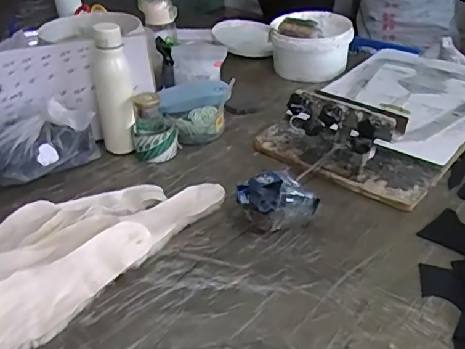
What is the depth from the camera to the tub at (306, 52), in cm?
125.7
